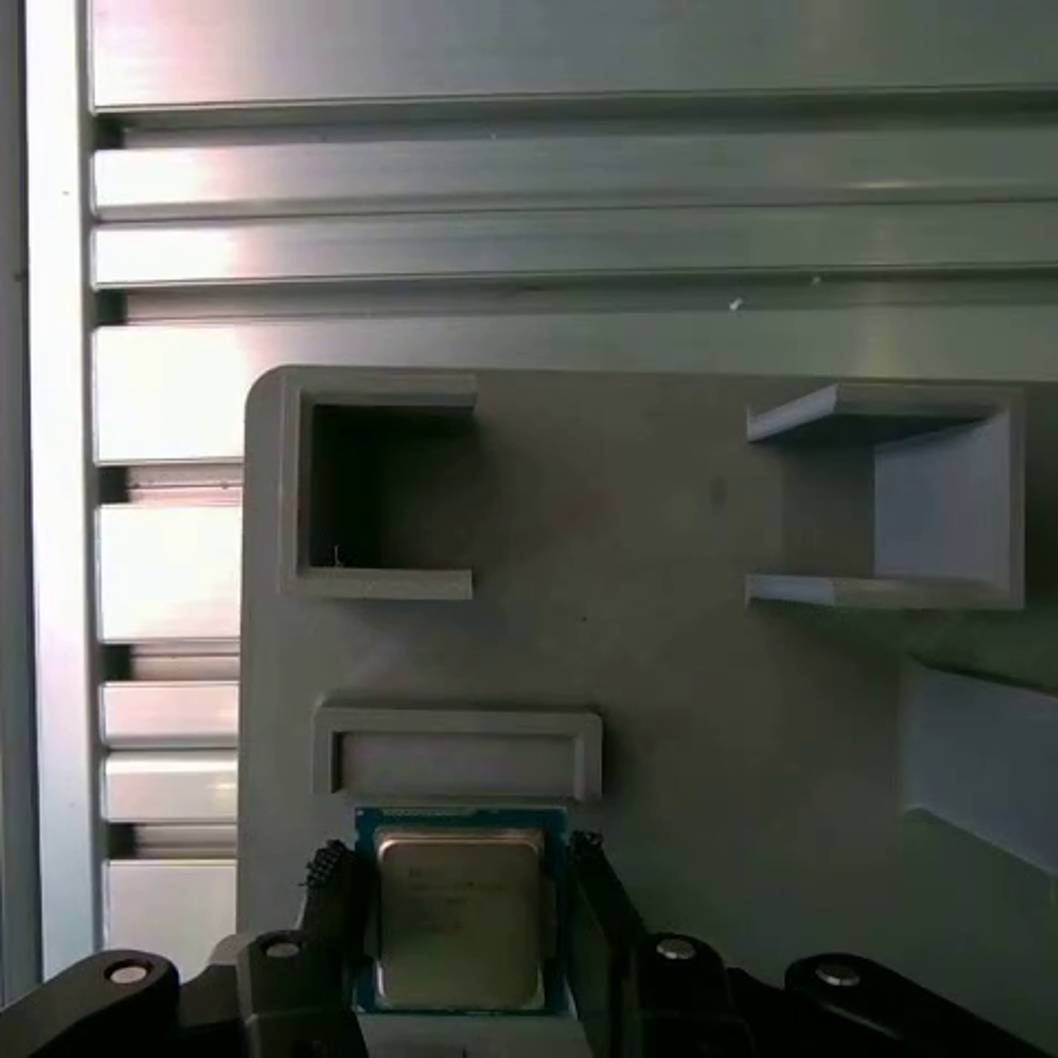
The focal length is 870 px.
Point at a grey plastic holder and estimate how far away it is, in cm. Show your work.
Pixel: (373, 748)
Edge pixels: (313, 747), (599, 754)
Size in pixels = √((599 - 313)² + (754 - 747)²) = 286 px
Physical size ≈ 5.8 cm
Distance from the camera = focal length × physical size / size in pixels = 870 × 5.8 / 286 = 17.6 cm
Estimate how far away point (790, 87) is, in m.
0.193
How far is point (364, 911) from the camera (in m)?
0.146
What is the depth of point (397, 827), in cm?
15.2
